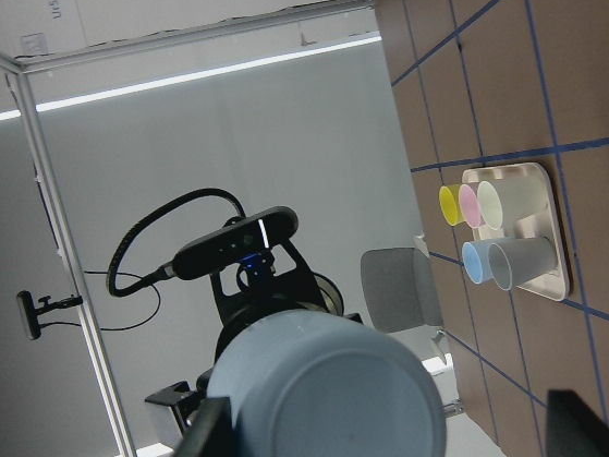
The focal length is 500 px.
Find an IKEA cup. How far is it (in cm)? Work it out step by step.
Pixel: (519, 260)
Edge pixels: (491, 271), (550, 243)
Span in pixels = √((550 - 491)² + (271 - 243)²) = 65 px
Physical span ≈ 10.2 cm
Depth = focal length × physical span / span in pixels = 500 × 10.2 / 65 = 78.5 cm
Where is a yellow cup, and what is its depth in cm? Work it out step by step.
Pixel: (449, 202)
Edge pixels: (448, 186), (453, 225)
Span in pixels = √((453 - 448)² + (225 - 186)²) = 39 px
Physical span ≈ 7.5 cm
Depth = focal length × physical span / span in pixels = 500 × 7.5 / 39 = 96.2 cm
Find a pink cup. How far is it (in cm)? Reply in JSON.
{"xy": [471, 211], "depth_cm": 85.8}
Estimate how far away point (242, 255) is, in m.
0.333
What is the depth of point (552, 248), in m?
0.772
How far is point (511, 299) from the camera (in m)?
0.986
